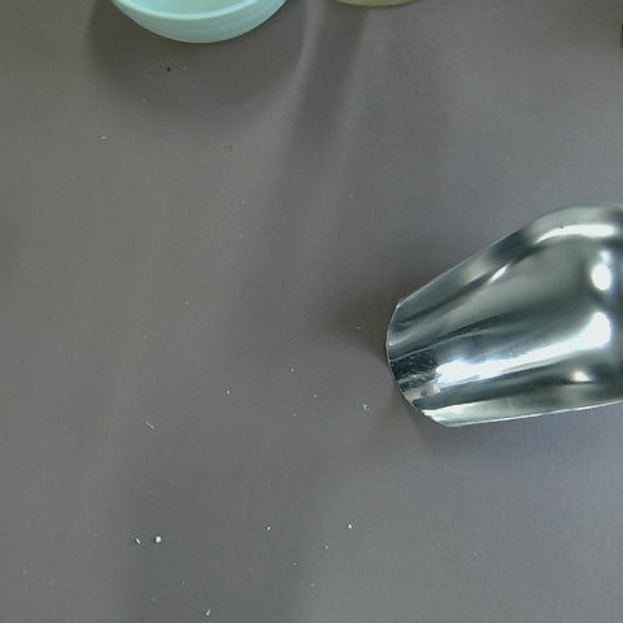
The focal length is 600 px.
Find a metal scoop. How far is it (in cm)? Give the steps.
Position in the image: (544, 319)
Edge pixels: (526, 225), (552, 413)
Apparent size = √((552 - 526)² + (413 - 225)²) = 190 px
Actual size ≈ 9.6 cm
Depth = focal length × actual size / apparent size = 600 × 9.6 / 190 = 30.3 cm
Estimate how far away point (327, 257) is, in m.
0.34
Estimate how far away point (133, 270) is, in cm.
35.0
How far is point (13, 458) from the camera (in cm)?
33.5
